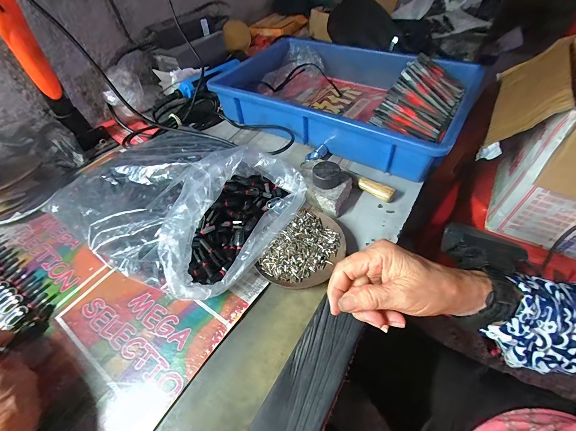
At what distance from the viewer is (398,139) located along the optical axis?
0.353 m

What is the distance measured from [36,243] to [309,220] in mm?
391

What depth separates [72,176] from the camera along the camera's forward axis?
47.2 cm

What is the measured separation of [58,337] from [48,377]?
0.041 meters

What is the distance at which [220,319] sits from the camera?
0.944ft

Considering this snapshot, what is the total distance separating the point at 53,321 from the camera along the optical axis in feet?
0.986

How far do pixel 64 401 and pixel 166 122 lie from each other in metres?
0.445

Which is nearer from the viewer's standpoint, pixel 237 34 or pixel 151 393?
pixel 151 393

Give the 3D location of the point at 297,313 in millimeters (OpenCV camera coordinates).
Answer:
(10, 108, 290)

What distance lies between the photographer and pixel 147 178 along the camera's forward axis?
1.206 ft

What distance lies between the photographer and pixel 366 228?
1.177ft

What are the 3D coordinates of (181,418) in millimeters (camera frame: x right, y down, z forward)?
(-95, 180, 235)

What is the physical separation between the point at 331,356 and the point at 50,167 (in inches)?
22.03

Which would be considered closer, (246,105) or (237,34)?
(246,105)

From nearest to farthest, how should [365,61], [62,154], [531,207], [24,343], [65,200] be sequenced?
[24,343]
[65,200]
[531,207]
[62,154]
[365,61]

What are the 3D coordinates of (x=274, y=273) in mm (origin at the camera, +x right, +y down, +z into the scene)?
(-15, 67, 306)

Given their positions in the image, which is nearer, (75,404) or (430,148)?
(75,404)

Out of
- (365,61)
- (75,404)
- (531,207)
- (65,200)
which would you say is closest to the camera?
(75,404)

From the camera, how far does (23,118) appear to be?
44.6cm

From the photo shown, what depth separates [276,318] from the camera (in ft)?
0.945

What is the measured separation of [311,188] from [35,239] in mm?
406

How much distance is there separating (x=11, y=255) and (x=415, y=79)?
0.661 metres

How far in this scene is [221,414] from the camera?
0.774 feet
